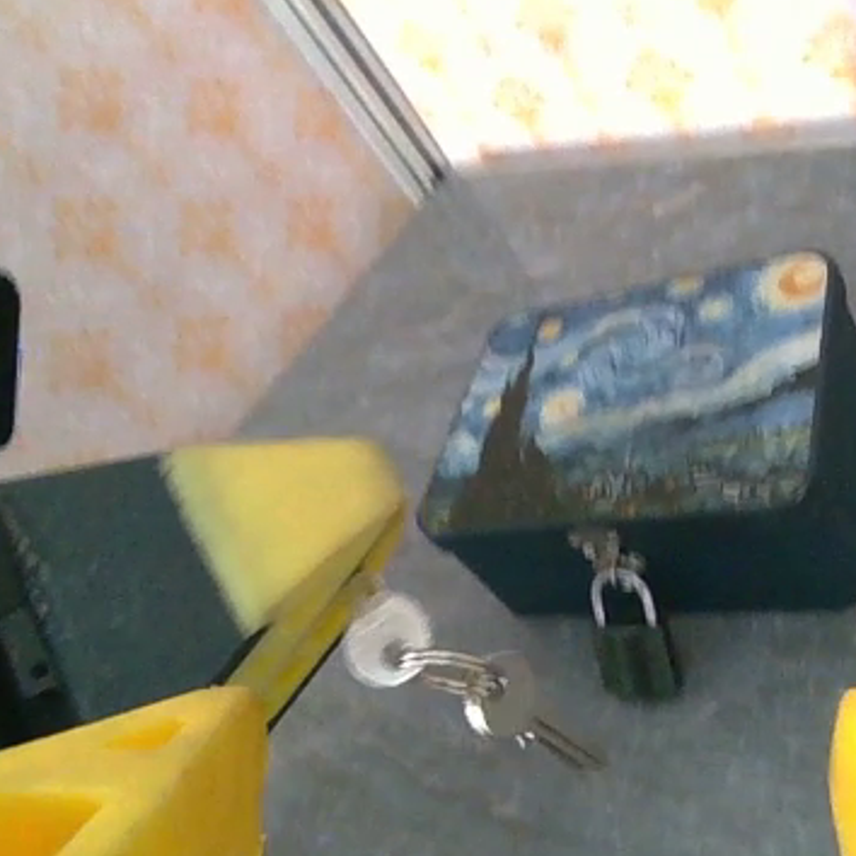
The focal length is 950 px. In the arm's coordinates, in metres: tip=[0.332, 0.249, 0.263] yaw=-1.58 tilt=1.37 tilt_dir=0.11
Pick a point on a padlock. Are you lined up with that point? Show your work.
Padlock: at (639, 656)
Going straight down, the gripper lands: below the picture
Error right in the picture ≈ -0.084 m
Error up in the picture ≈ 0.167 m
Picture right, in the arm's axes = (cos(yaw), sin(yaw)) = (cos(-1.58), sin(-1.58)) = (-0.009, -1.000)
Picture up, in the arm's axes = (-sin(yaw), cos(yaw)) = (1.000, -0.009)
Move = error right × picture right + error up × picture up = -0.084 × (-0.009, -1.000) + 0.167 × (1.000, -0.009) = (0.168, 0.082) m
New position = tip + move = (0.332, 0.249) + (0.168, 0.082) = (0.500, 0.331) m
Length of the move = √(0.168² + 0.082²) = 0.187 m
Lined up (within 0.02 m)? 0.187 ≥ 0.02, so no
